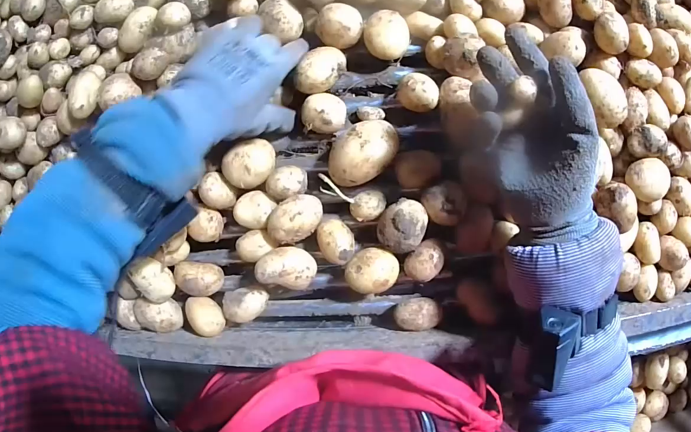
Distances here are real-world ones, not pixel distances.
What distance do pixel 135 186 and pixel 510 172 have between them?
280 millimetres

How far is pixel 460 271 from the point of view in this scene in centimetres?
37.4

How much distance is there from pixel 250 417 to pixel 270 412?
0.052 ft

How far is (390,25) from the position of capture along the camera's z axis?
334 millimetres

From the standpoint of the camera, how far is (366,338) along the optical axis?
351 mm

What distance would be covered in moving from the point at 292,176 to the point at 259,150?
45mm

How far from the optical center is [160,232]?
0.288 metres

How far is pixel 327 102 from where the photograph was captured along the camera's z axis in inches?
13.76

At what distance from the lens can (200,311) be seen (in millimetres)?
365

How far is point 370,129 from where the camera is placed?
1.090ft

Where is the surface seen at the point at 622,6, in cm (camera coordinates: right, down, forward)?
(35.1, -27.3, 30.0)

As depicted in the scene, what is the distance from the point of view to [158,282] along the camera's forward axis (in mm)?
353

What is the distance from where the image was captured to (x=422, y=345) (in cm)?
32.7

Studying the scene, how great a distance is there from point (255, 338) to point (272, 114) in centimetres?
23.0

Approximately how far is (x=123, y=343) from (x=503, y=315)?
1.455 ft

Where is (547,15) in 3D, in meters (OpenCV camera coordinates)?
(0.219, -0.220, 0.304)

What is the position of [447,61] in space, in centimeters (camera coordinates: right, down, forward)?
(10.0, -15.3, 32.5)

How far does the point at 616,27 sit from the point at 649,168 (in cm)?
15.0
